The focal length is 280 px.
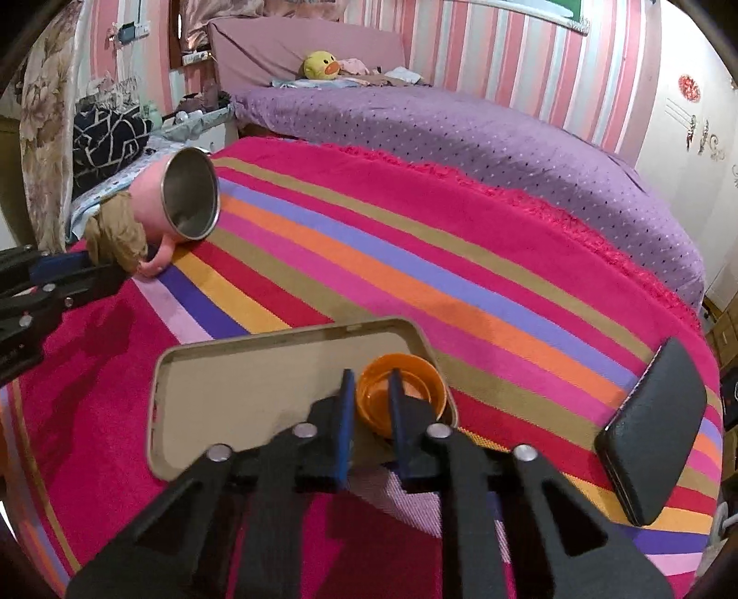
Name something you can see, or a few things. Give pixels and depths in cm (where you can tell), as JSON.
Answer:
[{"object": "black textured case", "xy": [655, 428]}, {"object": "striped pink blanket", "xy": [415, 258], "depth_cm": 18.9}, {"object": "round orange plastic cap", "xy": [375, 398], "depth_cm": 11.5}, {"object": "shallow beige tray", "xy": [230, 396], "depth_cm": 12.1}]

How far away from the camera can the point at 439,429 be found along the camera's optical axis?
7.6cm

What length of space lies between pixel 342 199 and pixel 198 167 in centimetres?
13.0

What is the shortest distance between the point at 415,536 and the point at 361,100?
1202mm

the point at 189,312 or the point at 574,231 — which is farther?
the point at 574,231

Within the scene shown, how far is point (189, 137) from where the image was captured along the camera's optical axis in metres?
0.904

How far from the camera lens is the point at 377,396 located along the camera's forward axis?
0.378 ft

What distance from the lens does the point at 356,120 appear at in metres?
0.811

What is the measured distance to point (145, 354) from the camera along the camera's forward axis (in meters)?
0.130

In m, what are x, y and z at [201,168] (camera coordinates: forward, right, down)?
(0.189, -0.141, -0.112)

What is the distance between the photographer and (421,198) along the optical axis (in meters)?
0.228

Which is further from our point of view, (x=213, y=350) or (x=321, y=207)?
(x=321, y=207)

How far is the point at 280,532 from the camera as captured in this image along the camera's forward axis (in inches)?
1.54

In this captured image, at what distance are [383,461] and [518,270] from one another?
6.09 inches

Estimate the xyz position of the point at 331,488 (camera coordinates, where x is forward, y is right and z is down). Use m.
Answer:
(0.060, -0.010, 0.047)

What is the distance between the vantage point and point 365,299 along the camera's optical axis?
0.546ft

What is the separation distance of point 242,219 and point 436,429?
21.7cm

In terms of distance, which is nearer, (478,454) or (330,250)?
(478,454)
